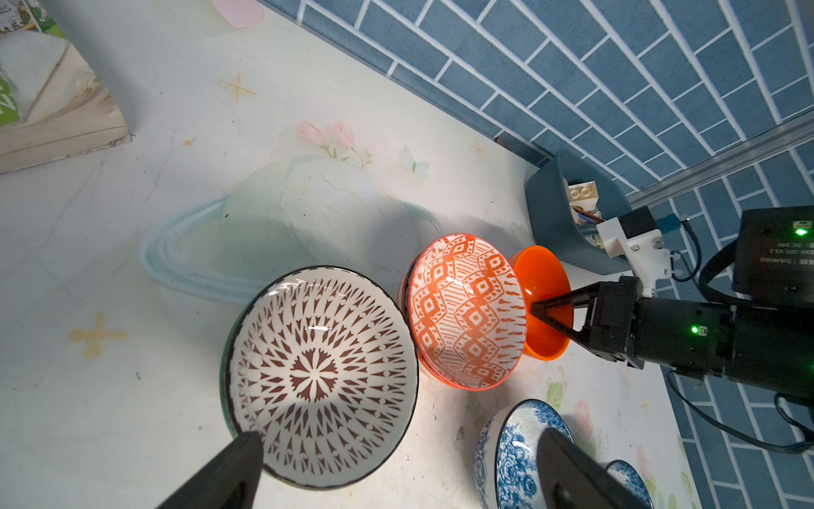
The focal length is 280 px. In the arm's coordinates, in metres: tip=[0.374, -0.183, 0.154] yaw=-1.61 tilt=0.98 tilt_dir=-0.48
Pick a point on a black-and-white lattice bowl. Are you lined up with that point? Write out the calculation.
Black-and-white lattice bowl: at (321, 374)
Going straight down, the gripper lands at: (303, 415)
Offset right in the picture ≈ 0.012 m
Offset up in the picture ≈ 0.023 m
Picture right, in the arm's axes = (cos(yaw), sin(yaw)) = (cos(-1.61), sin(-1.61)) = (-0.039, -0.999)
Picture up, in the arm's axes = (-sin(yaw), cos(yaw)) = (0.999, -0.039)
Move = offset right × picture right + offset up × picture up = 0.012 × (-0.039, -0.999) + 0.023 × (0.999, -0.039) = (0.023, -0.013) m
Target = tip + move = (0.374, -0.183) + (0.023, -0.013) = (0.397, -0.196) m
Length of the move = √(0.023² + (-0.013)²) = 0.026 m
Lined up (within 0.02 m)? 0.026 ≥ 0.02, so no
